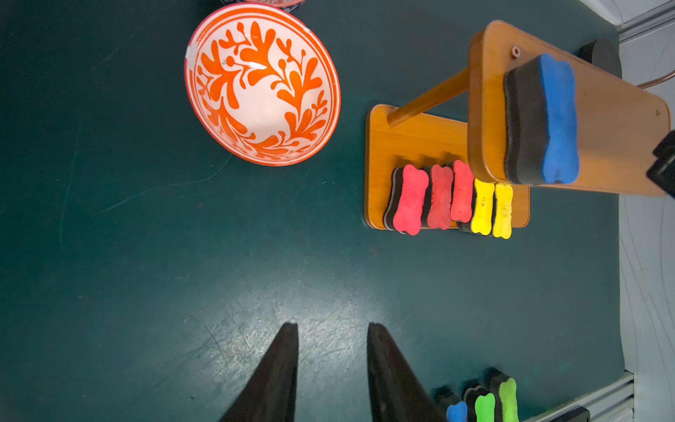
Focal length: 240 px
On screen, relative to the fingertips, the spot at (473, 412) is lower.
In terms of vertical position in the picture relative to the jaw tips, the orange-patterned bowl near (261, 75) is further up.
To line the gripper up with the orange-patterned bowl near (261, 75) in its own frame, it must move 8.9 cm up.
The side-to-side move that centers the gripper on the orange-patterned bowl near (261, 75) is 6.5 cm to the left.
